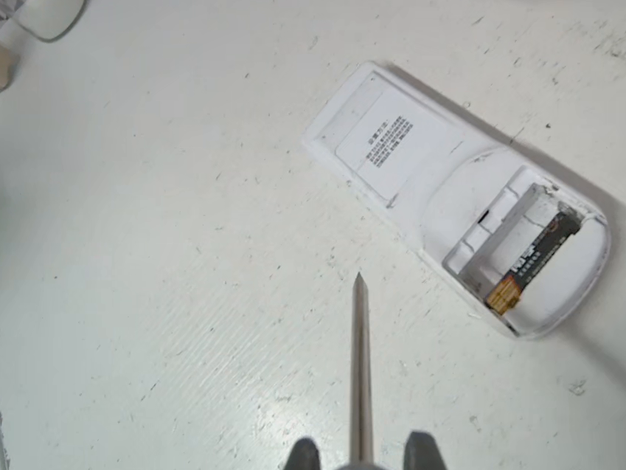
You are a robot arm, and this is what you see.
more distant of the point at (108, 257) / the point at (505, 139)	point at (108, 257)
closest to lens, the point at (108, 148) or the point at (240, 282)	point at (240, 282)
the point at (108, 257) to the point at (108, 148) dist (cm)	9
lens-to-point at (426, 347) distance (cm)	20
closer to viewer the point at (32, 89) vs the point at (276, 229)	point at (276, 229)
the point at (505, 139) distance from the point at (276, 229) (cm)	12
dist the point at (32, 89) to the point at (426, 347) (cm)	43
